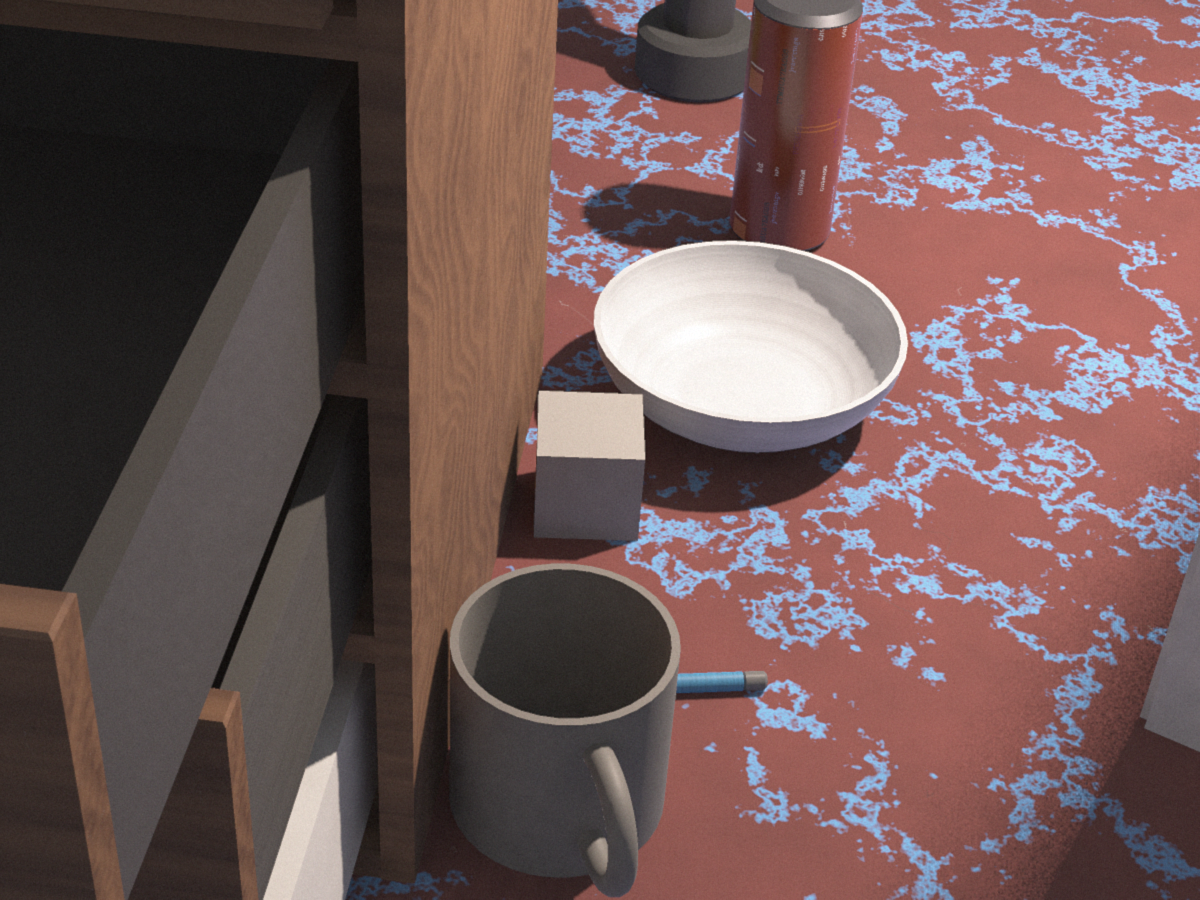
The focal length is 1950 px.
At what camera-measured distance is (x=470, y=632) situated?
68.5 centimetres

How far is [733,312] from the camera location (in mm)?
939

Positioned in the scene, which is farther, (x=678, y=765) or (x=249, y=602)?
(x=678, y=765)

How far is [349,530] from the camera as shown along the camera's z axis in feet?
1.925

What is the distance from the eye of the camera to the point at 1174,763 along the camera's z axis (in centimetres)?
74.1

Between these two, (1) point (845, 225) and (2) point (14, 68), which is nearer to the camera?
(2) point (14, 68)

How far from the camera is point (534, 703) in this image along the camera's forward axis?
73.5 centimetres

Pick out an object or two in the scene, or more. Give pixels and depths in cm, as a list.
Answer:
- can [794,120]: 95.3 cm
- bowl [749,344]: 93.4 cm

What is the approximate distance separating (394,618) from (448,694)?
0.379 ft

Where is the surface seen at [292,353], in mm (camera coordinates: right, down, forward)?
(-76, -24, 484)

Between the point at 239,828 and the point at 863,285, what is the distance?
51.3 cm

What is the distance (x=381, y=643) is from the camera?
607 mm

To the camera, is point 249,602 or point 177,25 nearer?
point 177,25

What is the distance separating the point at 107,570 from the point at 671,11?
0.812 meters

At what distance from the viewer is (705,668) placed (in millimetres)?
768

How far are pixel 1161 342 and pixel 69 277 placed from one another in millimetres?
587

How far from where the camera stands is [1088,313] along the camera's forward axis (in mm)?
979

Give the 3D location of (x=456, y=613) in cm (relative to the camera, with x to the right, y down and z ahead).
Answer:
(-5.2, 5.9, 70.4)
